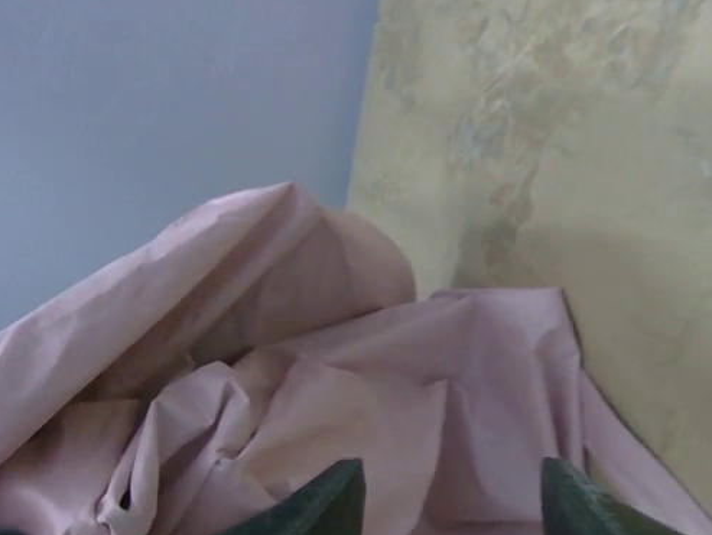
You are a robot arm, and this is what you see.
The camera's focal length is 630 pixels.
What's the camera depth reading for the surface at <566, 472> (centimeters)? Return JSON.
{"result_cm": 11.6}
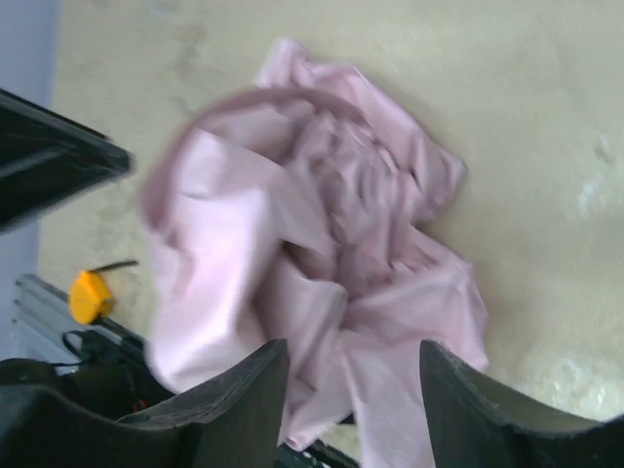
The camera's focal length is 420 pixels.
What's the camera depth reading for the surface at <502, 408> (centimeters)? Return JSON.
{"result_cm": 7.6}
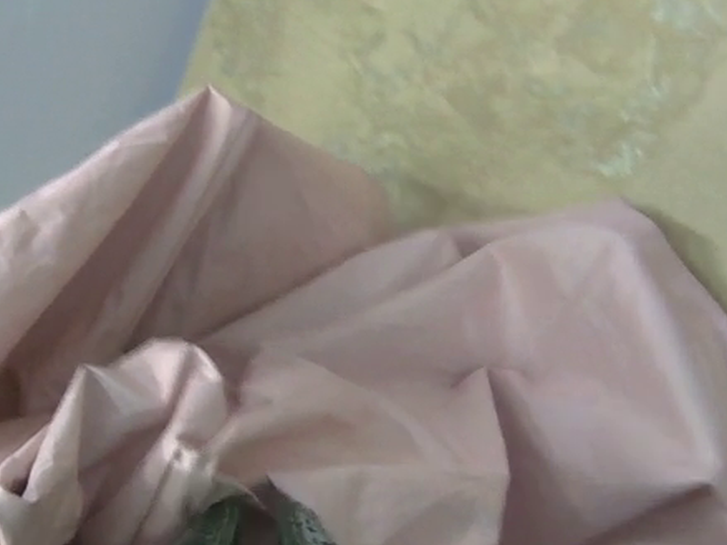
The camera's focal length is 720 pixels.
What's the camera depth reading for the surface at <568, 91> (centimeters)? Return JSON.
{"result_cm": 33.5}
